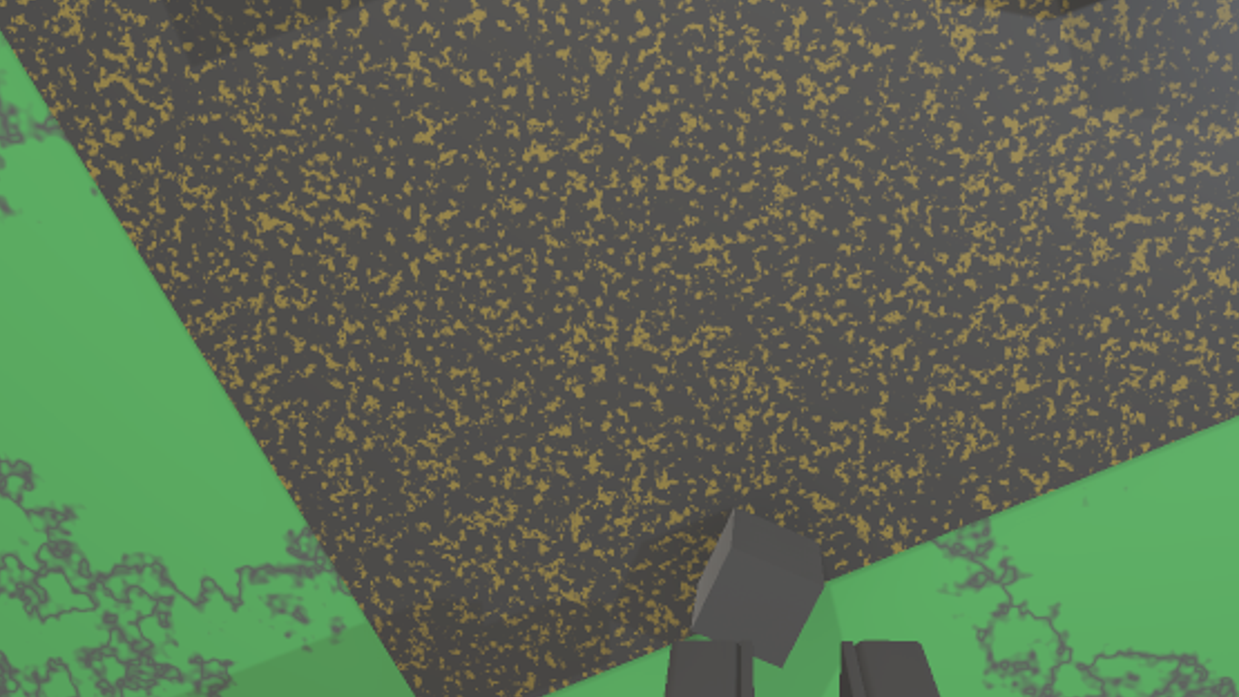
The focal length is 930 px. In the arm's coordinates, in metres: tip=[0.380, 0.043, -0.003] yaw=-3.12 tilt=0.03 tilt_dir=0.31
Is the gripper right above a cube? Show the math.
Cube: pixel (757, 586)
Where the gripper would land: (788, 527)
Error right in the image ≈ -0.006 m
Error up in the image ≈ -0.004 m
Image right, in the arm's axes = (cos(yaw), sin(yaw)) = (cos(-3.12), sin(-3.12)) = (-1.000, -0.022)
Image up, in the arm's axes = (-sin(yaw), cos(yaw)) = (0.022, -1.000)
Move = error right · image right + error up · image up = -0.006 · (-1.000, -0.022) + (-0.004) · (0.022, -1.000) = (0.006, 0.004) m
Target = tip + move = (0.380, 0.043) + (0.006, 0.004) = (0.386, 0.047) m
Distance to move = √(0.006² + 0.004²) = 0.007 m
Lined up (within 0.02 m)? 0.007 < 0.02, so yes
